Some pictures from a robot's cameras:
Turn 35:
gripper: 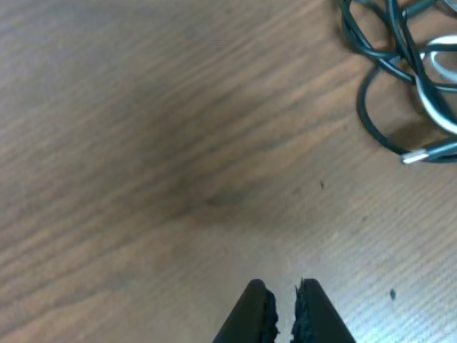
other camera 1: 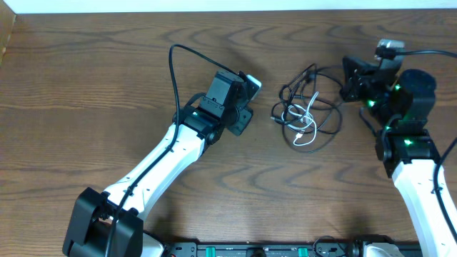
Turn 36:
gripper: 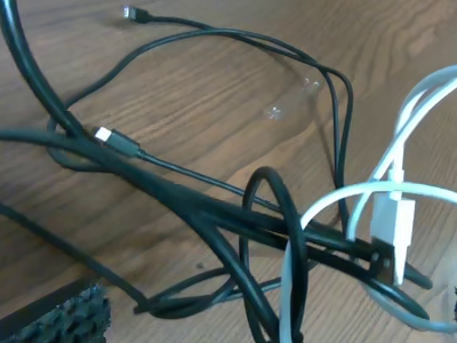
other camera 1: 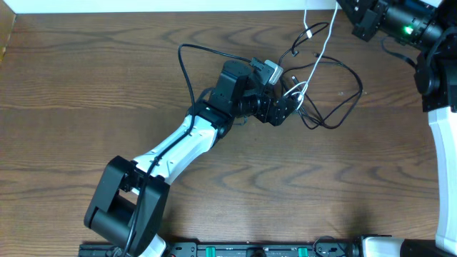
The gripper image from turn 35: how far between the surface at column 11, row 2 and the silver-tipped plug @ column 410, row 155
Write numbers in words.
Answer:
Thirty centimetres
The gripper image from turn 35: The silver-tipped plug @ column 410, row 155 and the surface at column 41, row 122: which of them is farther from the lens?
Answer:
The surface at column 41, row 122
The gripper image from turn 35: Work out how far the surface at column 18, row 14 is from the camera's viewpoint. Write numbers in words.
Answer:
Twenty-nine centimetres
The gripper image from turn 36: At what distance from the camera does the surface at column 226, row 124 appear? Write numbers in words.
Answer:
Thirty-one centimetres
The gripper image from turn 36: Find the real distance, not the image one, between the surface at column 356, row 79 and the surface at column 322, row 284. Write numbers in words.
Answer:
Twenty-four centimetres
